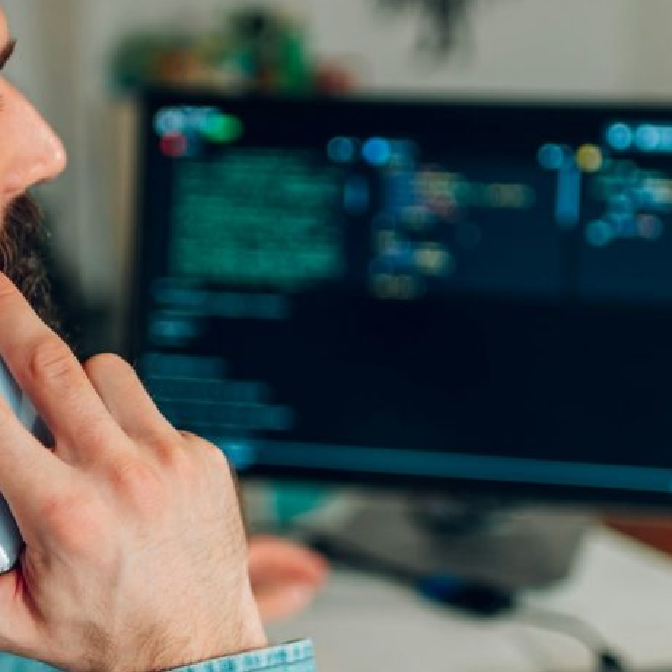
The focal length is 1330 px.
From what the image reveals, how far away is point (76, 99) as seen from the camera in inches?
134

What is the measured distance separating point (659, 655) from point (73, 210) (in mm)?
2530

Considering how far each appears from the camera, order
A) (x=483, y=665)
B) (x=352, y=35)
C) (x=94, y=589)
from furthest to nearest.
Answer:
(x=352, y=35) > (x=483, y=665) > (x=94, y=589)

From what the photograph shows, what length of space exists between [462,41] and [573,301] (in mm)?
2663

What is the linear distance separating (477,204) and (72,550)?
2.19 ft

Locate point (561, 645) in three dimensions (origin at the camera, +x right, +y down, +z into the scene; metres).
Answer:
(0.20, 0.27, 1.15)

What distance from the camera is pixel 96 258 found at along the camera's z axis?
3471mm

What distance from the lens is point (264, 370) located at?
130 centimetres

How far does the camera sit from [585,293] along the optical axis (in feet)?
4.09

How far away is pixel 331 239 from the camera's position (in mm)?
1275

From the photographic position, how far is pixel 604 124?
1.23 metres

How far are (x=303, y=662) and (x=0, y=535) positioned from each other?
0.18 metres

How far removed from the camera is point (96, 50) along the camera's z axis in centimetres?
337

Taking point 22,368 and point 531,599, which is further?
point 531,599

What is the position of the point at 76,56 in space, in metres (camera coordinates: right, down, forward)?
(-0.66, -0.71, 3.41)

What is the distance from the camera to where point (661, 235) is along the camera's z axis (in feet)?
4.02

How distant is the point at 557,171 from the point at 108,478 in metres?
0.66

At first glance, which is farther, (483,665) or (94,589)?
(483,665)

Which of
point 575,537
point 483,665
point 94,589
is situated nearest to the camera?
point 94,589

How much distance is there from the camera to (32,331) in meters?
0.76

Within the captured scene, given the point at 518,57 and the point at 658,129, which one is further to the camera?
the point at 518,57

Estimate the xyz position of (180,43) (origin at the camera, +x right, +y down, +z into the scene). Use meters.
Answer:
(-0.40, -0.75, 3.42)

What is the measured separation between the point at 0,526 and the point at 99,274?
2.83 metres
